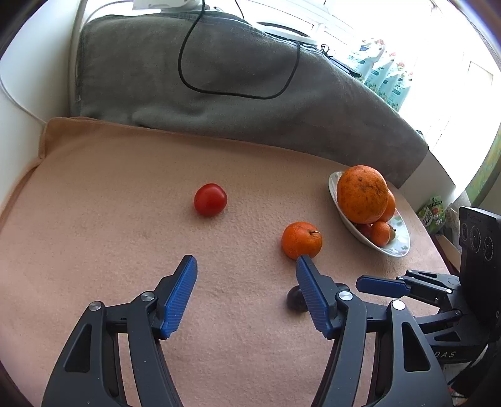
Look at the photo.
If someone slid the tomato located at (211, 198) over to the grey towel located at (326, 115), would it travel up or down in the frame?
up

Across the image, toward the grey towel located at (326, 115), which way does the tomato located at (211, 198) need to go? Left or right?
right

Based on the image, is the tomato located at (211, 198) less than 1.6 centimeters across?
nope

Toward the plate located at (399, 246): must the tomato located at (211, 198) shift left or right in the frame?
right

